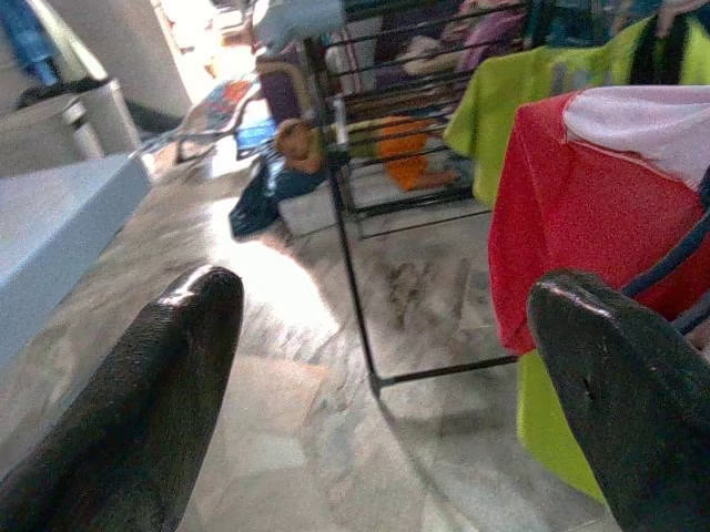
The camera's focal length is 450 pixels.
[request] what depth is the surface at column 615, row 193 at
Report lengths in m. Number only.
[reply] 0.367
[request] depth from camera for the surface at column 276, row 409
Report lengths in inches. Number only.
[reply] 41.2
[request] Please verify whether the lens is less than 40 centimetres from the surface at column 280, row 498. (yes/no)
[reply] no
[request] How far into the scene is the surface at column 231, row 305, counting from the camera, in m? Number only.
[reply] 0.091
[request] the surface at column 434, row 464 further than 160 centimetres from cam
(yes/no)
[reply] no
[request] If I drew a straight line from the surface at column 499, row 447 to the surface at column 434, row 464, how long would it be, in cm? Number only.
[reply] 13.4
